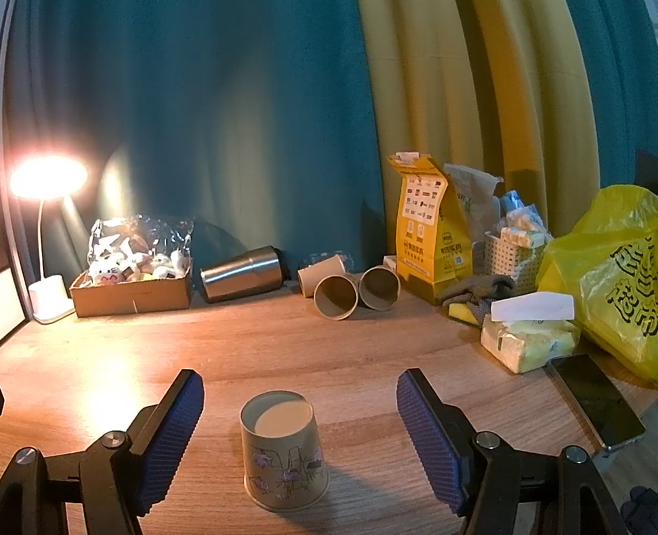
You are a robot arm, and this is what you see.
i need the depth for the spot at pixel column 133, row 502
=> 2.1 inches.
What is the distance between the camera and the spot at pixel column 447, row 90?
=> 24.9 inches.
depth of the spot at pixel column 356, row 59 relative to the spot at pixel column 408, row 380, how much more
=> 20.3 inches.
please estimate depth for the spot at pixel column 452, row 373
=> 14.9 inches.
